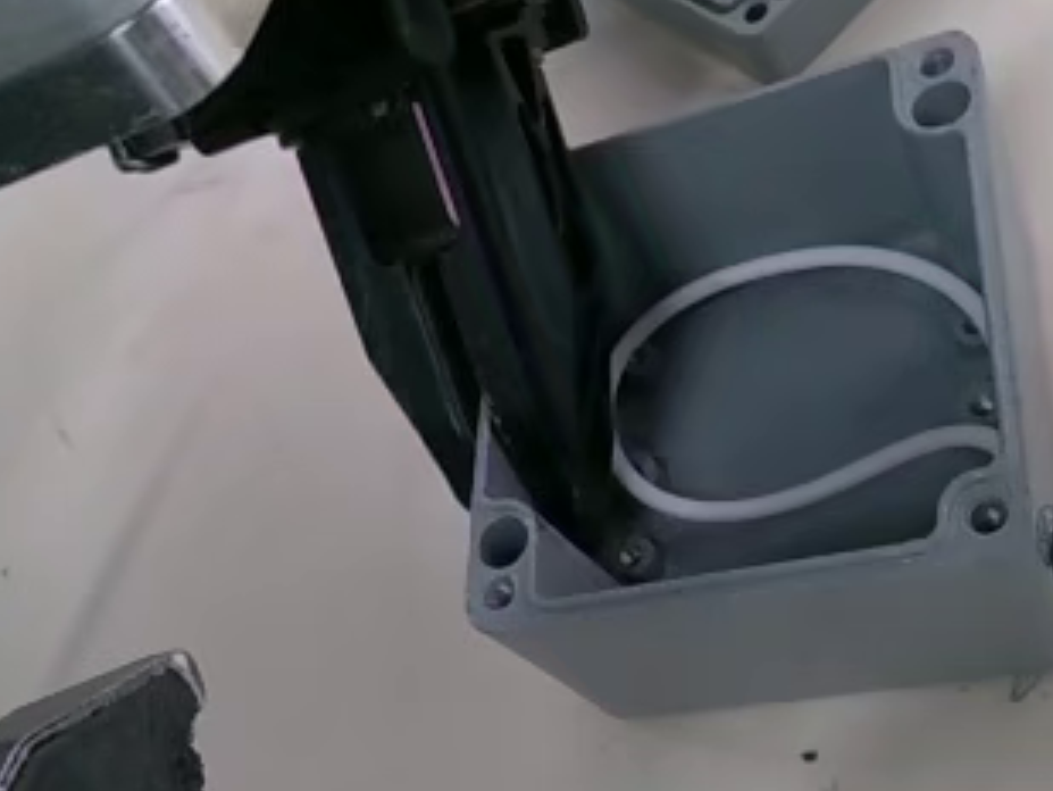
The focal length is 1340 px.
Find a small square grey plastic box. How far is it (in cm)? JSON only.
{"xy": [908, 581], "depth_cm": 15.3}
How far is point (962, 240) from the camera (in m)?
0.194
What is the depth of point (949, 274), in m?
0.196
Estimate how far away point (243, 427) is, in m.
0.268
